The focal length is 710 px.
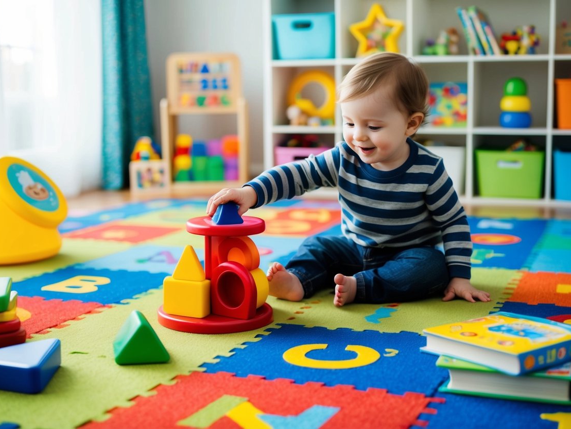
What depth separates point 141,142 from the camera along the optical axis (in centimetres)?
316

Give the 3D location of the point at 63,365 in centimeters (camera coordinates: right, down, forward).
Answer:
(-32, 22, 103)

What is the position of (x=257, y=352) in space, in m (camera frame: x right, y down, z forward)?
(-0.04, 0.21, 1.08)

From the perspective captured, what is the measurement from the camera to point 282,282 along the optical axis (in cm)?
136

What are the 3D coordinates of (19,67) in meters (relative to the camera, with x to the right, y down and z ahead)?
(-1.05, -0.58, 2.79)

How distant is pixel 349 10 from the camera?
2.93 metres

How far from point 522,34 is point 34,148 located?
199cm

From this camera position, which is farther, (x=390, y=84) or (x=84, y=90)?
(x=84, y=90)

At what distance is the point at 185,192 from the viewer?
10.0 ft

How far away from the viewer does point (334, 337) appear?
1.15 meters

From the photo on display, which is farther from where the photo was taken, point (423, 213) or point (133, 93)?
point (133, 93)

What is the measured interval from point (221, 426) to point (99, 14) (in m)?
2.69

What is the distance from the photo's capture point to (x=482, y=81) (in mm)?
3020

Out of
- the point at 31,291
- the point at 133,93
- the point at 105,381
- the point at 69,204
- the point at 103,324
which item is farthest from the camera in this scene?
the point at 133,93

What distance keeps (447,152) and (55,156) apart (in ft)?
5.24

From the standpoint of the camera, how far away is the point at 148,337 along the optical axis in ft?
3.38

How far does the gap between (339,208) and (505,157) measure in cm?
71

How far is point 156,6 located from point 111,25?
0.49 meters

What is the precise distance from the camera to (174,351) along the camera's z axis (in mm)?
1090

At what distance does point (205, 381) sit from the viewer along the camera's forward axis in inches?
38.2

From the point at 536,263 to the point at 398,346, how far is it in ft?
2.44

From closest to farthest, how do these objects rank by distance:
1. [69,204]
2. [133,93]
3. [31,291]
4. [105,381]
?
1. [105,381]
2. [31,291]
3. [69,204]
4. [133,93]

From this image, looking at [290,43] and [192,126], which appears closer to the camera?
[290,43]
